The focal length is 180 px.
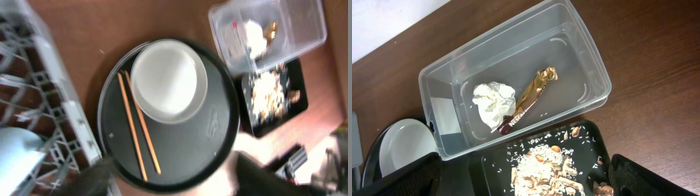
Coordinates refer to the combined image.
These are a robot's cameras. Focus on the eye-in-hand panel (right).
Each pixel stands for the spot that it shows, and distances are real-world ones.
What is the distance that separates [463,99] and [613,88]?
333 millimetres

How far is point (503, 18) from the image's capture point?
43.2 cm

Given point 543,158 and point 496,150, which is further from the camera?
point 496,150

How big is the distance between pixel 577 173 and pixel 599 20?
0.314 metres

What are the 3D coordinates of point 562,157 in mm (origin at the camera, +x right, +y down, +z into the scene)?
(76, 118, 349)

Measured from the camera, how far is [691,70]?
30.7 cm

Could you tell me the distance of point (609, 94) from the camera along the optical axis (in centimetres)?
34.1

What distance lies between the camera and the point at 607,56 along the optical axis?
1.150 feet

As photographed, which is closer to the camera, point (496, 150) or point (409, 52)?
point (496, 150)

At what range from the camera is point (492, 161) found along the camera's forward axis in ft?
1.284

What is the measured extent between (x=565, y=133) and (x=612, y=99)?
112mm

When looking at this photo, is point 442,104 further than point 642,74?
Yes

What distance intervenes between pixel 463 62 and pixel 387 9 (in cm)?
28.0

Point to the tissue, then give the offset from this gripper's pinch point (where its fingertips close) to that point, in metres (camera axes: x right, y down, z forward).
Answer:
[493, 103], offset (-0.061, -0.023, 0.258)

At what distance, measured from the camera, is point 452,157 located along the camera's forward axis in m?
0.307

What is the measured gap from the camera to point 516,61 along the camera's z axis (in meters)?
0.402

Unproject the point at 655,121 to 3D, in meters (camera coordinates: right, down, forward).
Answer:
(0.234, 0.043, 0.313)

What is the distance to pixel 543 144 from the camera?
364mm
